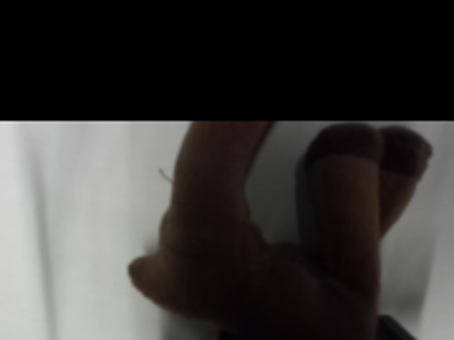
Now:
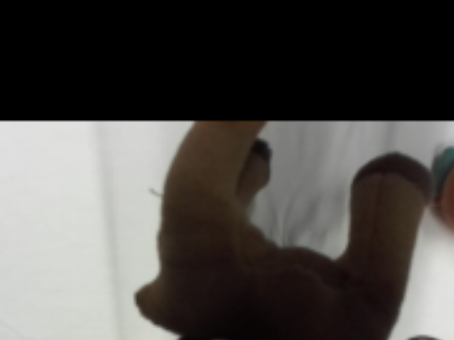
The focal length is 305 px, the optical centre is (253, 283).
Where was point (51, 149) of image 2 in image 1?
out of view
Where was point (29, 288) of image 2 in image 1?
out of view
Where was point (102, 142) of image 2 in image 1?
out of view
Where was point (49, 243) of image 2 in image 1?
out of view
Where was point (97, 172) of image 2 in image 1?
out of view
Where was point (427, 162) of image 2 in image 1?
out of view
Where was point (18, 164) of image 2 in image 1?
out of view
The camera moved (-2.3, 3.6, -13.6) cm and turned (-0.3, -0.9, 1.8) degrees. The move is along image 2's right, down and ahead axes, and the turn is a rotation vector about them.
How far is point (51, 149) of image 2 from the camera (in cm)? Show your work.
Same point in image 1: out of view, so can't triangulate
Depth ≈ 27.8 cm
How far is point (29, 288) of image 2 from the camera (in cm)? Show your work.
Same point in image 1: out of view, so can't triangulate
Depth ≈ 31.5 cm
